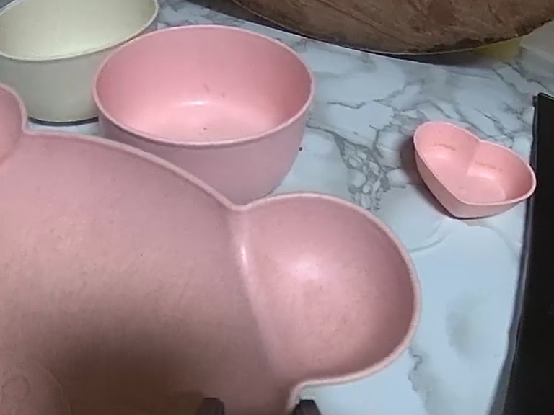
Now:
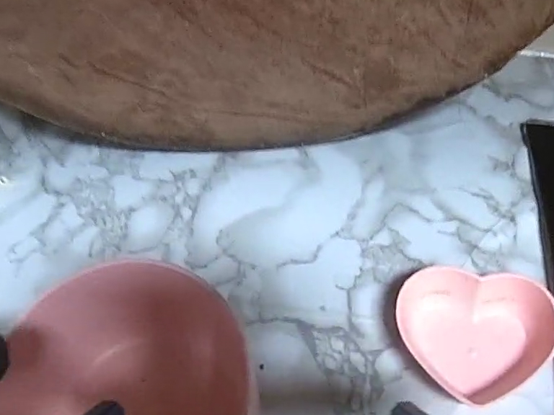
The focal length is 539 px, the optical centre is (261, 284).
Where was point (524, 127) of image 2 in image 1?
[536, 97]
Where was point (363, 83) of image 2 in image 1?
[427, 12]
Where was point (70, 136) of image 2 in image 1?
out of view
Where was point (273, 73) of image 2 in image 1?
out of view
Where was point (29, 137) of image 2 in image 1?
out of view
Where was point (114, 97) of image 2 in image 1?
out of view
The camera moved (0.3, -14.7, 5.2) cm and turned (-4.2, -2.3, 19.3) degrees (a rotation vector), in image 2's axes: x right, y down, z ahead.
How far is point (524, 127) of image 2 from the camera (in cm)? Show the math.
In image 1: (536, 97)
Lens distortion: too large to triangulate
Estimated depth ~ 30.2 cm
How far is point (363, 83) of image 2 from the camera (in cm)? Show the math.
In image 1: (427, 12)
Lens distortion: too large to triangulate
Estimated depth ~ 27.2 cm
